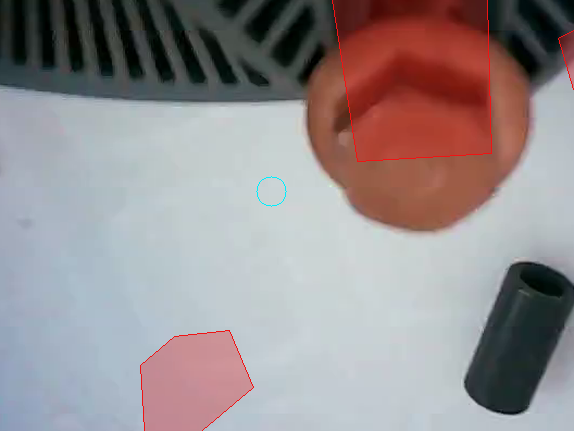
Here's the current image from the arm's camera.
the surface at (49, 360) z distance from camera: 7.8 inches.
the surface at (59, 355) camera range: 7.8 inches.
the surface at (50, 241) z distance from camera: 8.4 inches.
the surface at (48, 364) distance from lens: 7.7 inches.
